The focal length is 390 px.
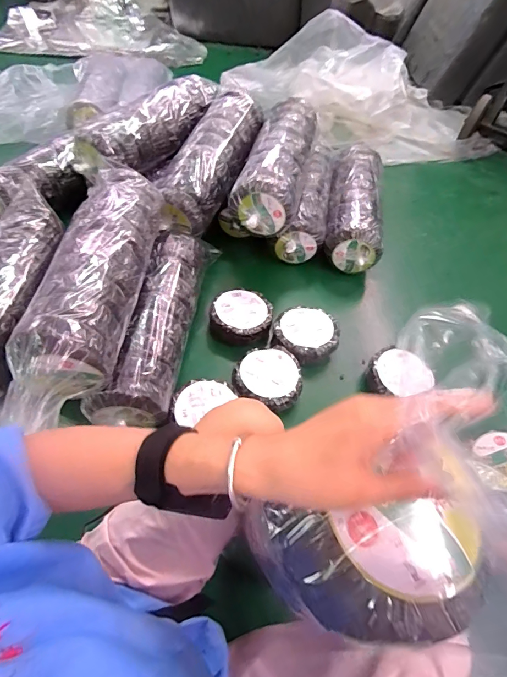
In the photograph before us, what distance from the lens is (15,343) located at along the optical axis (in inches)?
27.89

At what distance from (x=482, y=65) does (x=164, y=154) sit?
190.0 cm

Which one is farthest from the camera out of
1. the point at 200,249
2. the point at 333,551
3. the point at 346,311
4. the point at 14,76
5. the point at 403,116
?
the point at 403,116

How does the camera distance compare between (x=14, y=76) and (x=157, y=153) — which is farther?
(x=14, y=76)

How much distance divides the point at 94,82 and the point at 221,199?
1022mm

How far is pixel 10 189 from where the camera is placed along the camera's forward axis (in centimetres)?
119.8

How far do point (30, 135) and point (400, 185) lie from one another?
62.21 inches

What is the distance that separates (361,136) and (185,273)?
1313 mm

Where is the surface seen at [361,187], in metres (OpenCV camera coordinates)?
(0.373, -0.522, 1.341)

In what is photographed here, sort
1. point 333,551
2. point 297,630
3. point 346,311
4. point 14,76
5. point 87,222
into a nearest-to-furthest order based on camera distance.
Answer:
point 333,551, point 297,630, point 87,222, point 346,311, point 14,76

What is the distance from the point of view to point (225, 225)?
4.381ft

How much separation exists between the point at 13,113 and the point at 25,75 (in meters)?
0.338

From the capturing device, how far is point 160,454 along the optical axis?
299 mm

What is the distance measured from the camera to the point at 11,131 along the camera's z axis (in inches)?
64.05

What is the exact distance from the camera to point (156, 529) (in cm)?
48.6

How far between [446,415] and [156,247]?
989mm

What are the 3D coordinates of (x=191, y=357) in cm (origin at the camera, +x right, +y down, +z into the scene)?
(-18.0, 5.5, 111.3)

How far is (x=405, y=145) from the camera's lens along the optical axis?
73.62 inches

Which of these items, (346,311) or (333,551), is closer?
(333,551)

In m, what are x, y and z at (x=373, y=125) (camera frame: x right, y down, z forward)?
(0.588, -1.047, 1.898)

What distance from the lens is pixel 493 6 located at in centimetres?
196.5

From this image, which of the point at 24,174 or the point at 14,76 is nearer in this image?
the point at 24,174

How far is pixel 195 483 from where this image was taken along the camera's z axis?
29.2 centimetres
